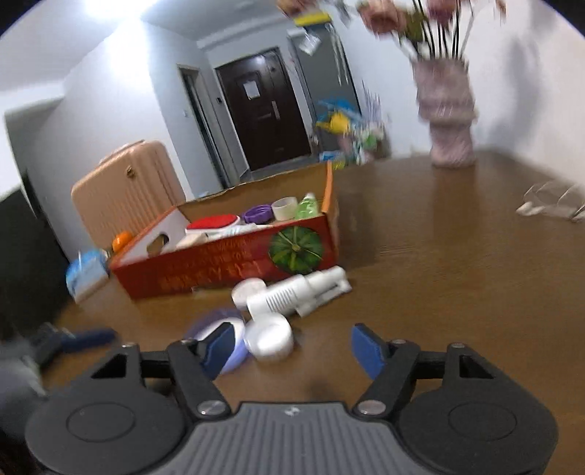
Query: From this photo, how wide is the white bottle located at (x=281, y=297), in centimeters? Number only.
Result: 2.6
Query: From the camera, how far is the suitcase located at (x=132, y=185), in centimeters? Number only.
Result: 56.5
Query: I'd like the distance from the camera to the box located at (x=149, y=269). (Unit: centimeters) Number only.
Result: 32.7
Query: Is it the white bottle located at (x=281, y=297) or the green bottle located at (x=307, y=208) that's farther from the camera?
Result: green bottle
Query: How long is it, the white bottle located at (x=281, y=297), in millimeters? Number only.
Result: 99
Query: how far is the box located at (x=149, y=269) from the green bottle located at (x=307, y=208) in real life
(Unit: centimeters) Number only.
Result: 24.1
